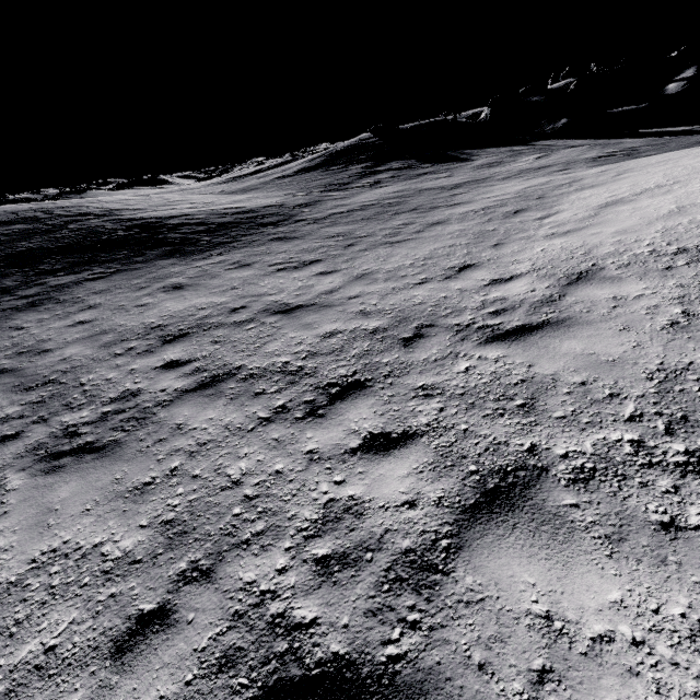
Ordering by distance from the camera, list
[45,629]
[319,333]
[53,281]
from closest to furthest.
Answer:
[45,629] < [319,333] < [53,281]

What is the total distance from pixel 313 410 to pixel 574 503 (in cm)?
266

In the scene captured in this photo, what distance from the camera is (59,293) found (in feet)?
33.8

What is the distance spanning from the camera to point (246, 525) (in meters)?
3.01

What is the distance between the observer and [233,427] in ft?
13.7

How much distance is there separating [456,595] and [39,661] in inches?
113

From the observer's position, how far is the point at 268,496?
323 centimetres

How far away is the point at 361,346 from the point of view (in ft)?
17.2

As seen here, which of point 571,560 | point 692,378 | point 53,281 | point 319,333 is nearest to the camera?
point 571,560

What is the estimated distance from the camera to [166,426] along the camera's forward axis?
175 inches

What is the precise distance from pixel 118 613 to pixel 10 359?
706 centimetres

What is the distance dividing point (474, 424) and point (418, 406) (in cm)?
65

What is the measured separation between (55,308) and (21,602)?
893 centimetres

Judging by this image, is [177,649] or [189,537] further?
[189,537]

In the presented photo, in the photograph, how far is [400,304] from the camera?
617 cm

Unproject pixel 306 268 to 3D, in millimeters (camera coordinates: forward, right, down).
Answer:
(9023, -1114, -2101)

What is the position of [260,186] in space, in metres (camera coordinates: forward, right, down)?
(25.16, -6.41, -11.75)

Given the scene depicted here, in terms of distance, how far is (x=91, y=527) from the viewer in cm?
330

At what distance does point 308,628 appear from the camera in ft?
7.37

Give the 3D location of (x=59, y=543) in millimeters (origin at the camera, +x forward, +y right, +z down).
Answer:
(3219, -2671, 1775)

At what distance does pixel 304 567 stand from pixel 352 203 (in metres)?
15.2

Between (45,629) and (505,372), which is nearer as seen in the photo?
(45,629)

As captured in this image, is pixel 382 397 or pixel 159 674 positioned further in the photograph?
pixel 382 397
